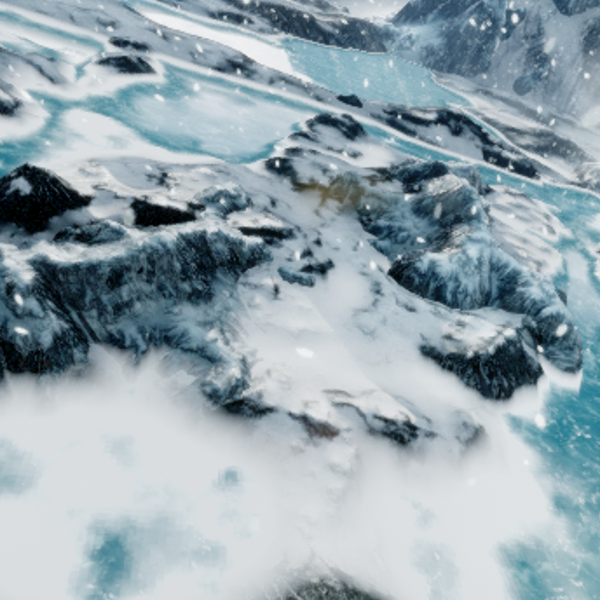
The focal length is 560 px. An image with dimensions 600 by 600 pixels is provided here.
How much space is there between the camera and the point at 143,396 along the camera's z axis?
15.4 ft

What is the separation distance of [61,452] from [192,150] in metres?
6.81

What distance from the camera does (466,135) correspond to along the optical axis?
1683cm

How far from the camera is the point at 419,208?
8.91m

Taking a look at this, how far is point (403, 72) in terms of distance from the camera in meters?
30.3

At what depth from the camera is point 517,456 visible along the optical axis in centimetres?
566

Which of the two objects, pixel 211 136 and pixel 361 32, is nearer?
pixel 211 136

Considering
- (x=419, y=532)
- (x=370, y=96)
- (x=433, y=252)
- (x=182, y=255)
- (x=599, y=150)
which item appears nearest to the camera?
(x=419, y=532)

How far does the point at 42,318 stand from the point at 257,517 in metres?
2.30

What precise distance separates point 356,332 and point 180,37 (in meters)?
12.0

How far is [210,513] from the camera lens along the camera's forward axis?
4171 millimetres

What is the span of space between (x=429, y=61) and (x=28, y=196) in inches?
1293

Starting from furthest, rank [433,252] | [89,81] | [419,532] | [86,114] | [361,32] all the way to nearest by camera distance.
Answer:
[361,32] > [89,81] > [86,114] > [433,252] > [419,532]

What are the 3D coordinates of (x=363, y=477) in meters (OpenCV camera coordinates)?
(0.55, 1.49, 4.66)

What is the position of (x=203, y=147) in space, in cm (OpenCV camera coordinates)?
(-177, -285, 1053)

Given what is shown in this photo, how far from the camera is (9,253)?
492 cm

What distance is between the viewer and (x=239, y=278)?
640 cm

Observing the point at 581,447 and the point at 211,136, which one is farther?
the point at 211,136

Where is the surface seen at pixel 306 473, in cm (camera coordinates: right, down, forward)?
(6, 139, 447)

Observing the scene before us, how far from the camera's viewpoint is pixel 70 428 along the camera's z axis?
14.3 ft

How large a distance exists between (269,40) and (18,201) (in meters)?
18.7

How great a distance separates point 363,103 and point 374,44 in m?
16.8
